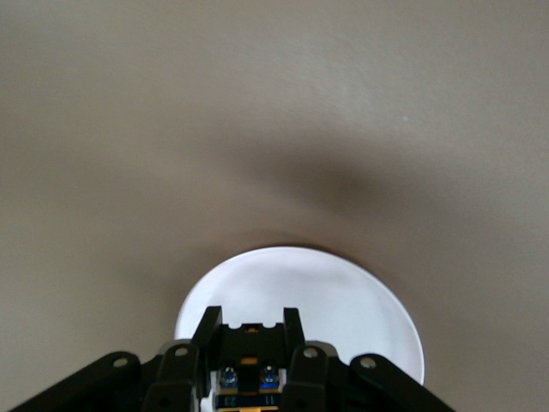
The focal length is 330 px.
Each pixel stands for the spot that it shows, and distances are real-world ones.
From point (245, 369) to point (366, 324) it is 136 millimeters.
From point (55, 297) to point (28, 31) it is 219 millimeters.
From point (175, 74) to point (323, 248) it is 160 millimeters.
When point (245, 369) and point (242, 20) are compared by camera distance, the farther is point (242, 20).
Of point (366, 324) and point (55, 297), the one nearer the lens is point (366, 324).
